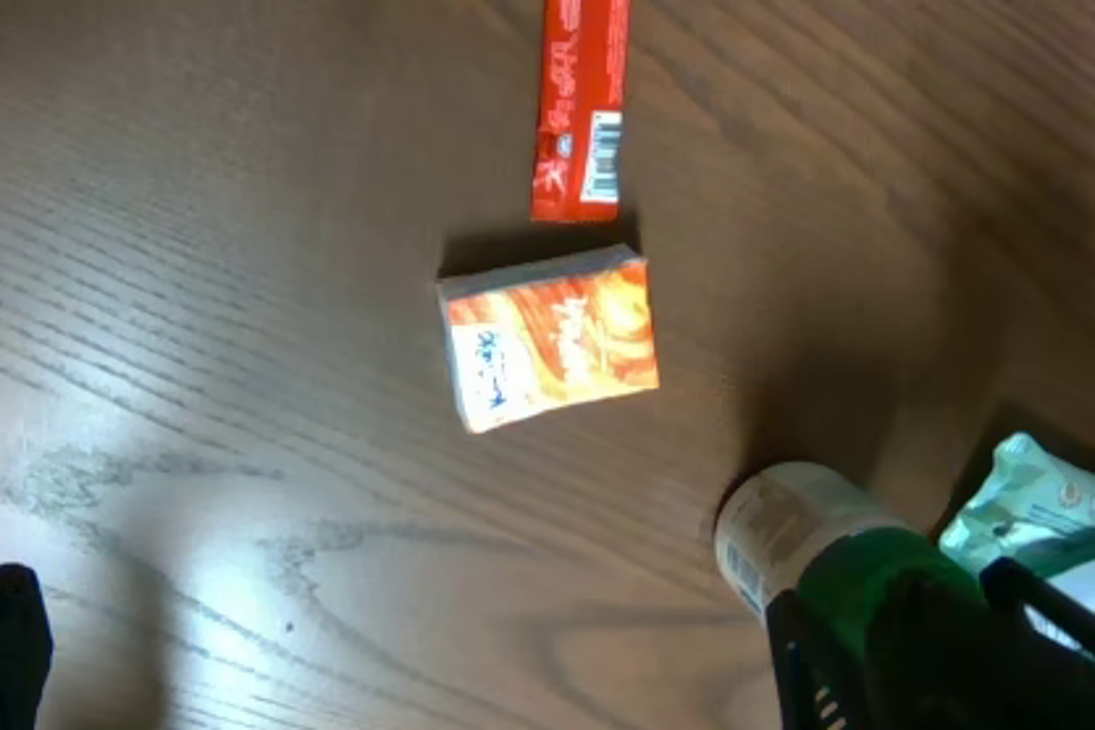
<question>Estimate the small orange box seen at (552, 319)'s real width, not how big it looks in the image.</question>
<answer>My estimate is 2.8 inches.</answer>
